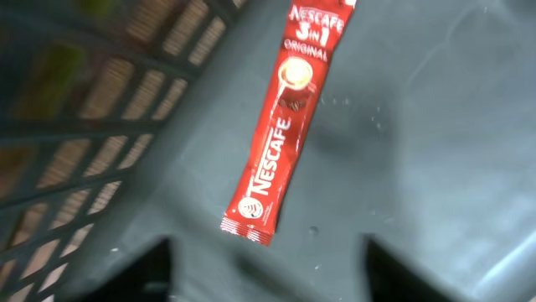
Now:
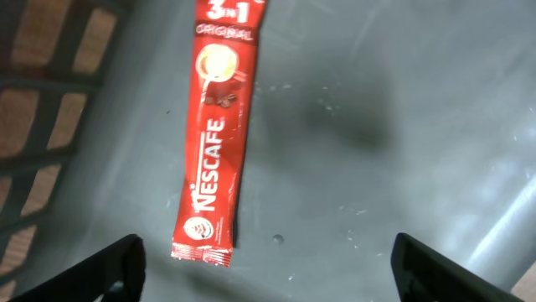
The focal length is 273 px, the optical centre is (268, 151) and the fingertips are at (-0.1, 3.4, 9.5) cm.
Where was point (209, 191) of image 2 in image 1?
[266, 178]
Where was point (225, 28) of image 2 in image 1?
[308, 46]
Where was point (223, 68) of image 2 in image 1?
[299, 78]
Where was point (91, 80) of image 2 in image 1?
[194, 71]
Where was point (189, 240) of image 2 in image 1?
[240, 217]
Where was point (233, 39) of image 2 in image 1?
[312, 55]
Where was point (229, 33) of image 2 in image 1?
[309, 51]
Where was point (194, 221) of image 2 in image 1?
[248, 201]
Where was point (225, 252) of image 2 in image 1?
[267, 233]
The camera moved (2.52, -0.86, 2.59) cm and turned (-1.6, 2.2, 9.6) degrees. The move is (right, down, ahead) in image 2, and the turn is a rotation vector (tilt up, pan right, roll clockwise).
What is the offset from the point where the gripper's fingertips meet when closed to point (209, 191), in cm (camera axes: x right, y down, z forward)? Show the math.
In image 1: (266, 178)
Lens distortion: small
Without the rotation = (266, 178) rotated by (1.6, -2.2, -9.6) degrees = (259, 171)
Parallax in x = 259 - 209 = 50 px
Pixels from centre = 259 - 268 = -9 px
Depth = (focal length × move right - pixels from centre × move ahead) / parallax = (273 × 2.52 - (-9) × 2.59) / 50 = (687.96 - (-23.31)) / 50 = 711.27 / 50 = 14.2 cm
Right of the camera = (x - centre x) × depth / focal length = (209 - 268) × 14.2 / 273 = -3.1 cm
Down from the camera = (y - centre y) × depth / focal length = (191 - 151) × 14.2 / 273 = 2.1 cm
From the fingertips = (right, down, depth) - fingertips = (-3.1, 2.1, 14.2) - (-0.1, 3.4, 9.5) = (-3.0, -1.3, 4.7) cm
Would the fingertips close on that exact spot? no
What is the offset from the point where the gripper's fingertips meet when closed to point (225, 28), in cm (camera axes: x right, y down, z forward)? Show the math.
In image 1: (308, 46)
Lens distortion: small
Without the rotation = (308, 46) rotated by (1.6, -2.2, -9.6) degrees = (279, 33)
Parallax in x = 279 - 225 = 54 px
Pixels from centre = 279 - 268 = 11 px
Depth = (focal length × move right - pixels from centre × move ahead) / parallax = (273 × 2.52 - 11 × 2.59) / 54 = (687.96 - 28.49) / 54 = 659.47 / 54 = 12.2 cm
Right of the camera = (x - centre x) × depth / focal length = (225 - 268) × 12.2 / 273 = -1.9 cm
Down from the camera = (y - centre y) × depth / focal length = (28 - 151) × 12.2 / 273 = -5.5 cm
From the fingertips = (right, down, depth) - fingertips = (-1.9, -5.5, 12.2) - (-0.1, 3.4, 9.5) = (-1.8, -8.9, 2.7) cm
Would the fingertips close on that exact spot? no
